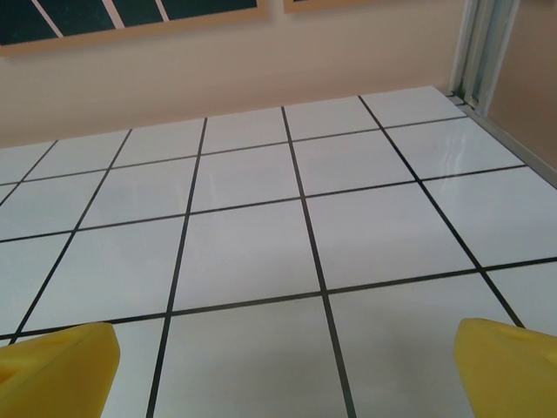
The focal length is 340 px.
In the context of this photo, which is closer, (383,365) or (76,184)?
(383,365)

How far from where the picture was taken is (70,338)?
0.080m

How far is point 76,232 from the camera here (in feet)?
0.962

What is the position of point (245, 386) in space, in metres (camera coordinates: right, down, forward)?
(-0.017, 0.090, 0.178)

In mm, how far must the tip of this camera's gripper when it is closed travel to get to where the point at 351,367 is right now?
104

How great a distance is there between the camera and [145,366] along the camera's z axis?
0.193 meters

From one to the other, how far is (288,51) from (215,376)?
38.2 centimetres

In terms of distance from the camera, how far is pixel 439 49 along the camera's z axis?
1.442 ft

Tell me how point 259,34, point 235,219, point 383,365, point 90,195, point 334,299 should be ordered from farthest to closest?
point 259,34 → point 90,195 → point 235,219 → point 334,299 → point 383,365

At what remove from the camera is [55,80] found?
430 millimetres

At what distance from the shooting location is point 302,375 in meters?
0.179

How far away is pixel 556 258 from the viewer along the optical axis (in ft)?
0.709

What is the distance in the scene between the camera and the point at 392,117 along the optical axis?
0.388 meters

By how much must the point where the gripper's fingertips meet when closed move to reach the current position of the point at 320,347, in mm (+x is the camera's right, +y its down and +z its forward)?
(21, 40, 96)

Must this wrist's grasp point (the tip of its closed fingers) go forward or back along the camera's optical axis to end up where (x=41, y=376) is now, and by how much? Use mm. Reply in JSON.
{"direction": "back", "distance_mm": 27}

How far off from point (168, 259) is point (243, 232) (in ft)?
0.194

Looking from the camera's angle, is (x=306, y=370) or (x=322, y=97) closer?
(x=306, y=370)

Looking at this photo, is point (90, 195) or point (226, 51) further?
point (226, 51)

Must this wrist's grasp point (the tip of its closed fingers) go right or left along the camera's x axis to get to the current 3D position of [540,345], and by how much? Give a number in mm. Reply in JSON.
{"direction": "right", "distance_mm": 54}

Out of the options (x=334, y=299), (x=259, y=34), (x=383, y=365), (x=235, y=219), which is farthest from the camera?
(x=259, y=34)

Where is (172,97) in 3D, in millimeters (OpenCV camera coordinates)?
(-139, -152, 452)

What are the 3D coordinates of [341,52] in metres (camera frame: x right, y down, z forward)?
(0.080, -0.203, 0.434)

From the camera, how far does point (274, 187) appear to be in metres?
0.310

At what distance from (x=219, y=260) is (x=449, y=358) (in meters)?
0.155

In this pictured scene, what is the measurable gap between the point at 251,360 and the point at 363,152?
0.227 m

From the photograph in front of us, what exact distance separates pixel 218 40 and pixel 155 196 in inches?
8.66

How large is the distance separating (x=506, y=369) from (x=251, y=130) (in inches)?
14.29
